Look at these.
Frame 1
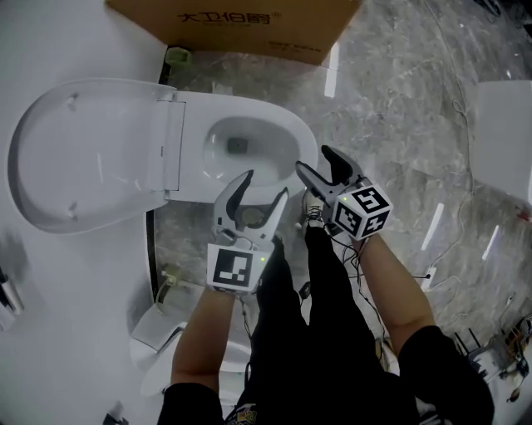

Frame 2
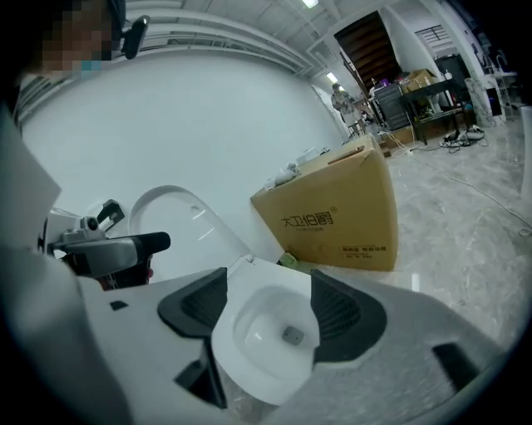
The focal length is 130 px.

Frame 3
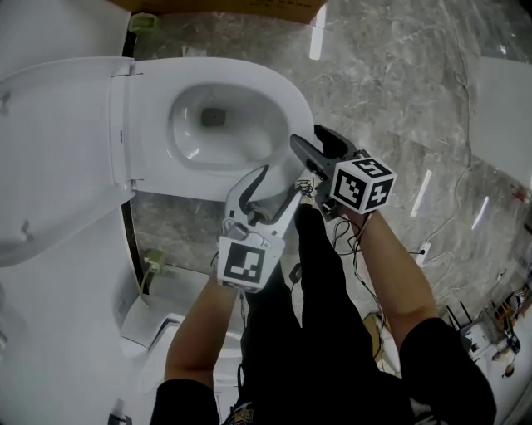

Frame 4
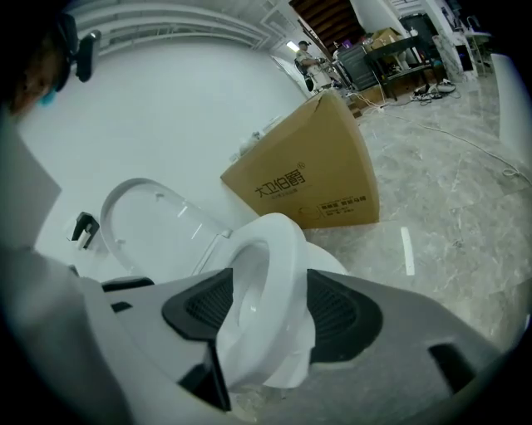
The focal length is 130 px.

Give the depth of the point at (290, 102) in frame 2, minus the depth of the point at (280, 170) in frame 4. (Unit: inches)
42.1 inches

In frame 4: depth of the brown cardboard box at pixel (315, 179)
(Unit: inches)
20.9 inches

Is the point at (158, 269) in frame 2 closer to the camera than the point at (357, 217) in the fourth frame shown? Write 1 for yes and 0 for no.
1

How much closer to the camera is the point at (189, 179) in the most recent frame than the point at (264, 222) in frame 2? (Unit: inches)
10.6 inches

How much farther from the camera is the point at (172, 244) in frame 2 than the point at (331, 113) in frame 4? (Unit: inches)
5.1 inches

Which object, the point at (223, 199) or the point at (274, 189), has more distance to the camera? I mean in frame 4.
the point at (223, 199)

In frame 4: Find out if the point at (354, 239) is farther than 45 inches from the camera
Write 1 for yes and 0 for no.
0

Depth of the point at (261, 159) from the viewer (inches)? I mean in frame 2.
42.9 inches

